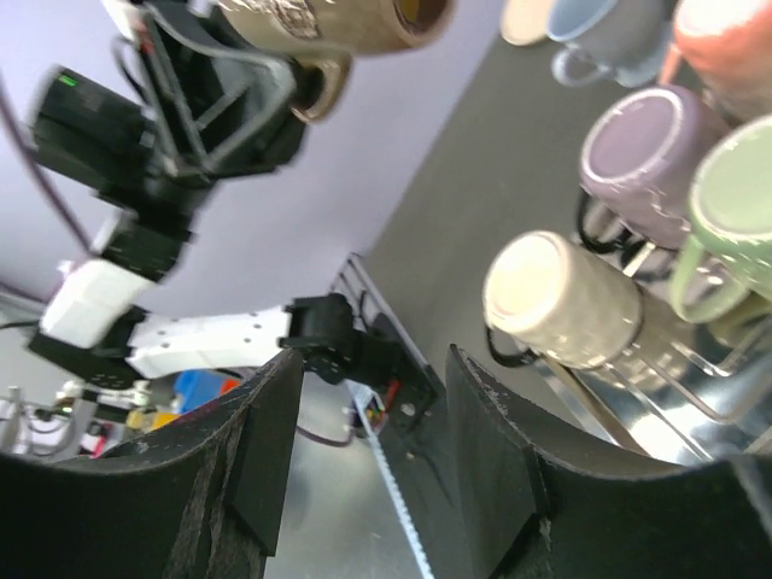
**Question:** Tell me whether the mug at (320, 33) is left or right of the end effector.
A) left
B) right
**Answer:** A) left

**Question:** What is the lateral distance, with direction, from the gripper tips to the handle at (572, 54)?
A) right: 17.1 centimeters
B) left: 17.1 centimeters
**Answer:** A) right: 17.1 centimeters

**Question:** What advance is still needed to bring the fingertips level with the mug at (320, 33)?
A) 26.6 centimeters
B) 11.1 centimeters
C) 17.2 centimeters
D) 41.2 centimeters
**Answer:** B) 11.1 centimeters

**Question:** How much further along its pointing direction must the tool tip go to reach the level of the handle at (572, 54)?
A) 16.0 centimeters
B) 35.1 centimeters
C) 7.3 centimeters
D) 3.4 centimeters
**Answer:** B) 35.1 centimeters

